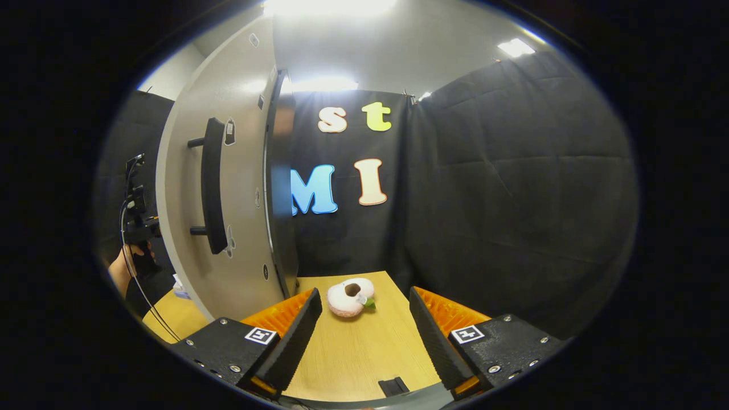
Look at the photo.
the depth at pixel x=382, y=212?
Close to 104.8 centimetres.
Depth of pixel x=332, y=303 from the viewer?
I'd say 52.6 centimetres.
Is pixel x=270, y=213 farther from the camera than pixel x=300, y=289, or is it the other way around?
Pixel x=300, y=289 is further.
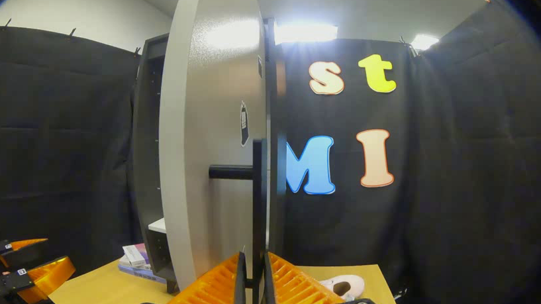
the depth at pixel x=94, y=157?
Close to 87.3 centimetres.
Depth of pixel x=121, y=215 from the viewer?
I'd say 91.1 centimetres.
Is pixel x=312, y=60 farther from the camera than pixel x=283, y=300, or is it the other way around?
Pixel x=312, y=60 is further.
